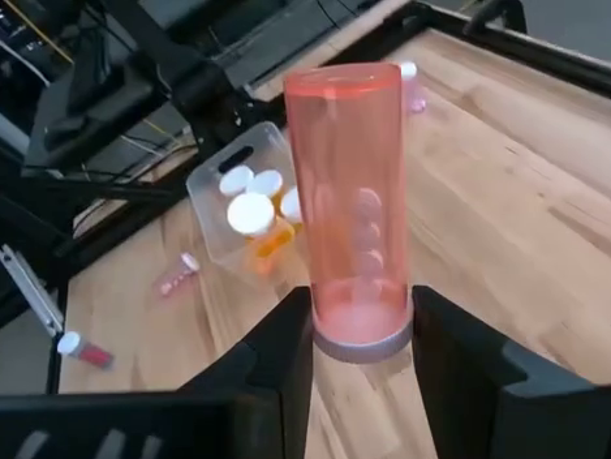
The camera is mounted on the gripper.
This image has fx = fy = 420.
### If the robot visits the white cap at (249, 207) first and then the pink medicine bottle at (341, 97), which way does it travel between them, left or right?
Right

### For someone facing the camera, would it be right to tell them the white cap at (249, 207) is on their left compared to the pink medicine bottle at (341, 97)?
No

